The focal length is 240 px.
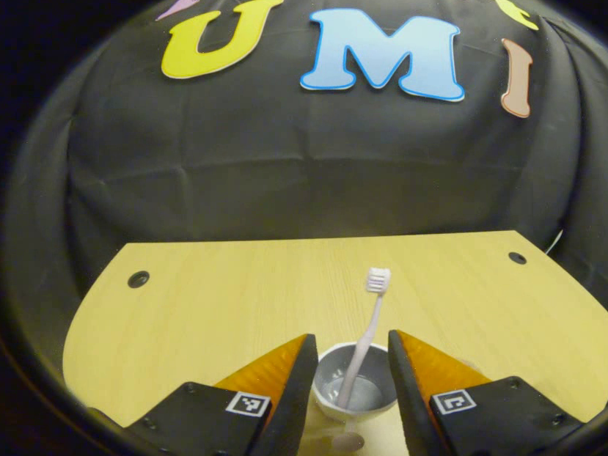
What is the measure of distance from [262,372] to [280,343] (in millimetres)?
224

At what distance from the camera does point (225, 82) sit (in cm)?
42.6

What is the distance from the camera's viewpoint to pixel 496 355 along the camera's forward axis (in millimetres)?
209

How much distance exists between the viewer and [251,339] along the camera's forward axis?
0.304m

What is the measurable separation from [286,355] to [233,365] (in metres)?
0.211

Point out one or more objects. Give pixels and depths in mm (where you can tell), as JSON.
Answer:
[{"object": "desktop", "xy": [221, 305], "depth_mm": 366}, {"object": "white cup", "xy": [354, 393]}, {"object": "white toothbrush", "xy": [369, 328]}]

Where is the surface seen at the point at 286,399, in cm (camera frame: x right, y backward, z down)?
(-1.2, -7.4, 8.2)

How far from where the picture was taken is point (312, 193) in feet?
1.852

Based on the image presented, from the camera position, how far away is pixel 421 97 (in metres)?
0.416

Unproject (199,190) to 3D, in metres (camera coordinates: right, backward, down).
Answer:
(-0.279, -0.569, -0.110)

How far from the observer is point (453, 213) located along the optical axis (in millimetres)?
575

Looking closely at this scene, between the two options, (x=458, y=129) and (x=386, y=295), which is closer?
(x=386, y=295)

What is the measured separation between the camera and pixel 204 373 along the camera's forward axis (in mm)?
240

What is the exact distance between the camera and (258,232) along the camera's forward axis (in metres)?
0.623

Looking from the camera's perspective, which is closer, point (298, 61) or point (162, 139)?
point (298, 61)

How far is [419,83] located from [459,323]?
1.905ft

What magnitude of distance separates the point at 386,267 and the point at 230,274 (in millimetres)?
316

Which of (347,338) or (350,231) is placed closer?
(347,338)
